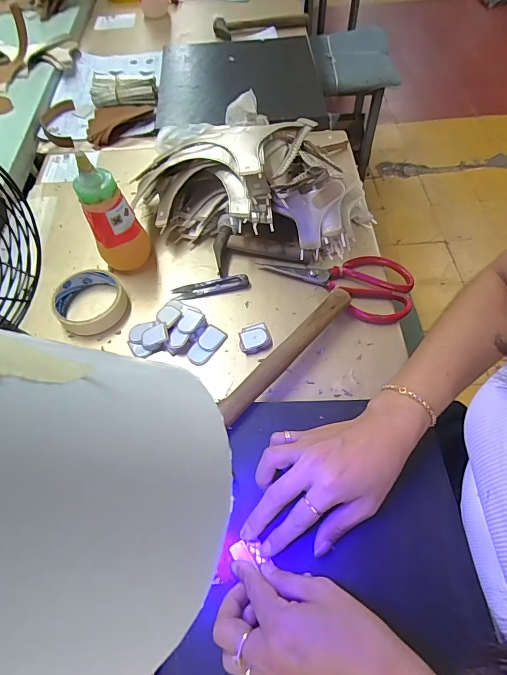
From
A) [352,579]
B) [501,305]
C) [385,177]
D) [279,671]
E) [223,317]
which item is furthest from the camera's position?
[385,177]

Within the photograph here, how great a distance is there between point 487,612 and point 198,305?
0.398 meters

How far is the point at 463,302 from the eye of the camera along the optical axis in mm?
386

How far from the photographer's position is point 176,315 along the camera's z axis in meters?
0.469

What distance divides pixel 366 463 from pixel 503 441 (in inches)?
4.43

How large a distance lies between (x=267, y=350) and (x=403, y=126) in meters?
1.787

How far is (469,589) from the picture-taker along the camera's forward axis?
30.0cm

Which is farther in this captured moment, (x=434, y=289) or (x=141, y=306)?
(x=434, y=289)

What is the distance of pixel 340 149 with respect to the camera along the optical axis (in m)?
0.632

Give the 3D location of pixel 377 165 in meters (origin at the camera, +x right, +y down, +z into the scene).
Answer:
(0.544, -0.754, 1.700)

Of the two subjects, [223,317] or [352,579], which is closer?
[352,579]

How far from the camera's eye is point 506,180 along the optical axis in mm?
1613

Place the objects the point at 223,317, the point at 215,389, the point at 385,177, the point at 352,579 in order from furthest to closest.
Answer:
the point at 385,177 > the point at 223,317 > the point at 215,389 > the point at 352,579

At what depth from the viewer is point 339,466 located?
31.8 centimetres

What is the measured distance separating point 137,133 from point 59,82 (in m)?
0.228

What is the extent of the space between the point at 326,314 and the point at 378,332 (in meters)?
0.074

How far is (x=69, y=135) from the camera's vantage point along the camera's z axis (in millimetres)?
705

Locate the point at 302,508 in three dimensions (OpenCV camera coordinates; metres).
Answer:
(0.040, 0.140, 0.318)

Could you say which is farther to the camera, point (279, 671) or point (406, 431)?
point (406, 431)

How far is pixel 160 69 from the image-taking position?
2.512 feet

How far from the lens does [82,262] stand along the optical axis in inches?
21.30

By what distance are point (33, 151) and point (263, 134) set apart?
0.448 meters

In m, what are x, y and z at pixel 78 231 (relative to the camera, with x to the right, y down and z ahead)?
(-0.255, -0.154, 0.566)
